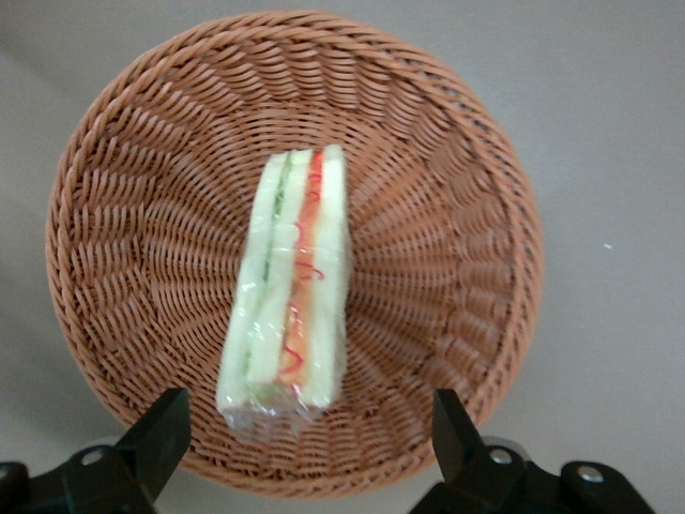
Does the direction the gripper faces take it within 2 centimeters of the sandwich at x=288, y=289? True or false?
False

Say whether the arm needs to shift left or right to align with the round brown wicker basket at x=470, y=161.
Right, judging by the image.

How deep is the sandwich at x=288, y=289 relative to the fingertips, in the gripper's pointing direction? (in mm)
39 millimeters along the approach axis.

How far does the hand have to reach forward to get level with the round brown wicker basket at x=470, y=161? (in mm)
That'd be 83 millimeters.

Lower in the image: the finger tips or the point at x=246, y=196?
In the image, the finger tips appear lower than the point at x=246, y=196.

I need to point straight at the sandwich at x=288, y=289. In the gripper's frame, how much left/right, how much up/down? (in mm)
Move 15 millimeters to the left and 34 millimeters up.

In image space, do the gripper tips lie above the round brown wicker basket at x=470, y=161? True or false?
False.

